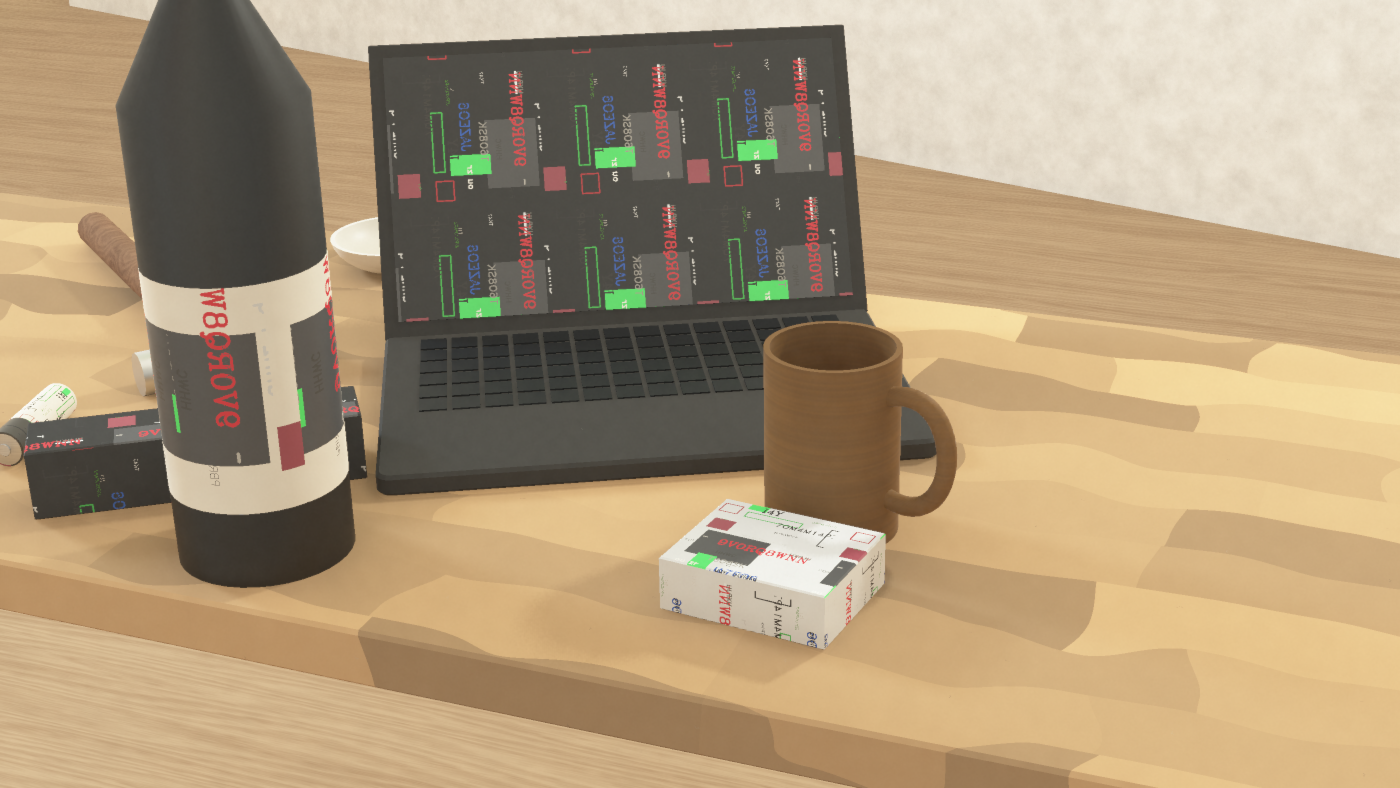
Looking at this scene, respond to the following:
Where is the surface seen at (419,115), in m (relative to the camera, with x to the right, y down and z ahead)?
(-0.178, -0.177, 1.224)

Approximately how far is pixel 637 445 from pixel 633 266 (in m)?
0.206

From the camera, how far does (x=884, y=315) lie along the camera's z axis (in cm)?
126.3

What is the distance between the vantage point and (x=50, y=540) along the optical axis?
3.244ft

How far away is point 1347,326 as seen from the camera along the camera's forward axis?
332.5 cm

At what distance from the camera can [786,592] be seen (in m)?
0.873

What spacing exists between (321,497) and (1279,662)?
17.94 inches

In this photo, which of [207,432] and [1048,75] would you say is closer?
[207,432]

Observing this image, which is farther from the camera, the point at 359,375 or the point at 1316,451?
the point at 359,375

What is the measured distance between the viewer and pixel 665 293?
122.8 cm

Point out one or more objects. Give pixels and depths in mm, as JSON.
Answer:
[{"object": "box", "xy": [773, 572], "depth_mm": 885}, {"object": "laptop", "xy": [605, 249], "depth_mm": 1227}]

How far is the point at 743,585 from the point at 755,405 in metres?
0.233

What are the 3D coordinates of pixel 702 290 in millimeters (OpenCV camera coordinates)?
(2, -66, 1231)

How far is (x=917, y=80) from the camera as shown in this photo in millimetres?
4174

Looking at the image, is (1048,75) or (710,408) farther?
(1048,75)

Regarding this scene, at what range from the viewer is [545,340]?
1.197 m

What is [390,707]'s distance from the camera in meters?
2.264

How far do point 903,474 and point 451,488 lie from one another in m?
0.243
